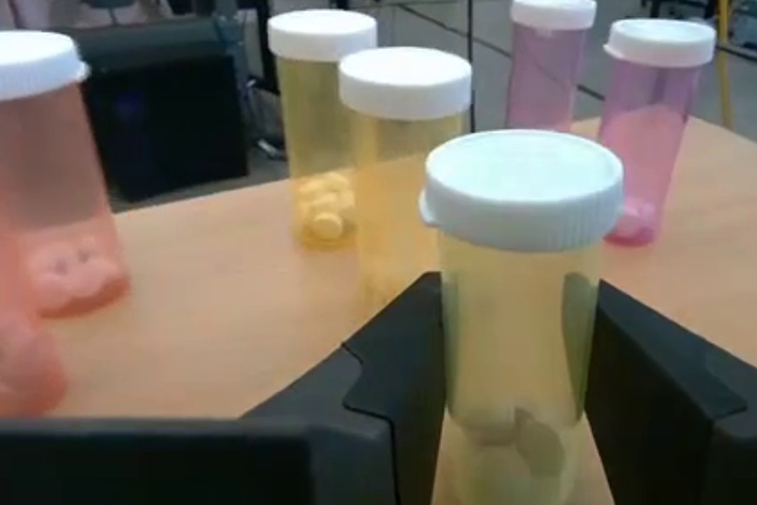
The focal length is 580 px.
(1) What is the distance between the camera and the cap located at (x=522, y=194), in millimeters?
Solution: That's 75 millimeters.
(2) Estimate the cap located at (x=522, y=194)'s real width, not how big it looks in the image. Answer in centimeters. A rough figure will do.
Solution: Best guess: 3 centimeters.
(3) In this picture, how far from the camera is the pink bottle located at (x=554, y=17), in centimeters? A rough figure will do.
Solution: Looks like 18 centimeters.
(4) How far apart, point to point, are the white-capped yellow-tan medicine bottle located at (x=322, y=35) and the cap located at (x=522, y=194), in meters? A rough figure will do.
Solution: My estimate is 0.09 meters.
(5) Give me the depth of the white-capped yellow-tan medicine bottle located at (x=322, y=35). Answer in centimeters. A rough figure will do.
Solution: 14 centimeters.
